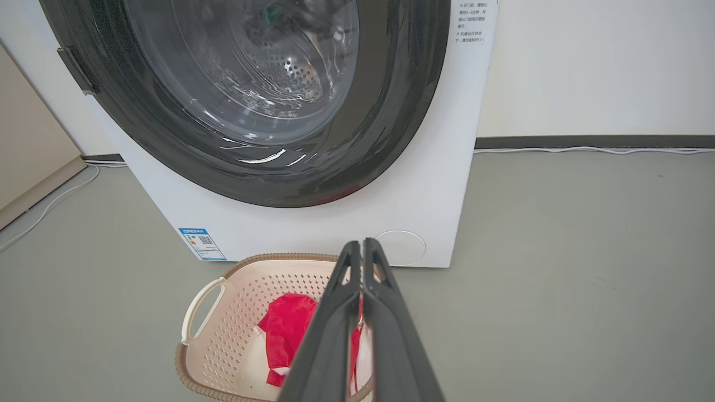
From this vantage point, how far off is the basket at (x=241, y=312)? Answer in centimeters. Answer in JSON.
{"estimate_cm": 52.1}
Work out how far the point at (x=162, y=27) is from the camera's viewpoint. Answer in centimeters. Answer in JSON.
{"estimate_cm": 37.3}
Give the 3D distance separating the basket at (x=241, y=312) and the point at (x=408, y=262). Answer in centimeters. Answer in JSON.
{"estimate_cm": 36.8}
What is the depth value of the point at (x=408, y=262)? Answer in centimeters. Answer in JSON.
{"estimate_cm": 63.3}
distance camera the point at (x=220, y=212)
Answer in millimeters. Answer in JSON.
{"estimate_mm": 585}
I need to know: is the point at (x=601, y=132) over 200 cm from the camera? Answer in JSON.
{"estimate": false}
